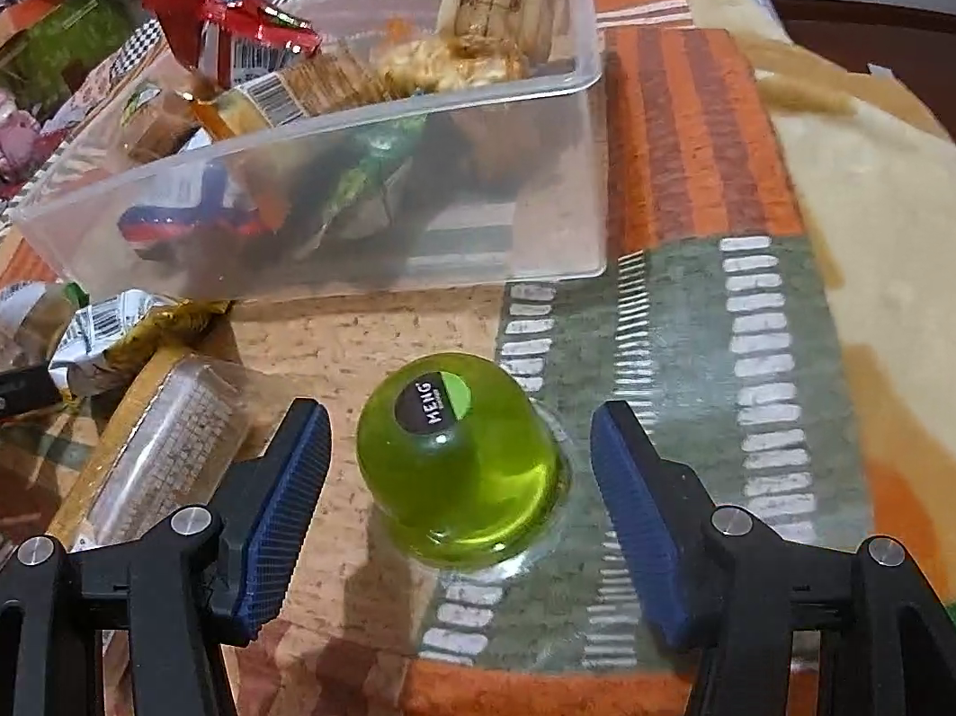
The estimated width of the green jelly cup at pixel column 456, row 465 is 4.1 centimetres.
The green jelly cup at pixel column 456, row 465 appears at a camera distance of 10.8 centimetres.
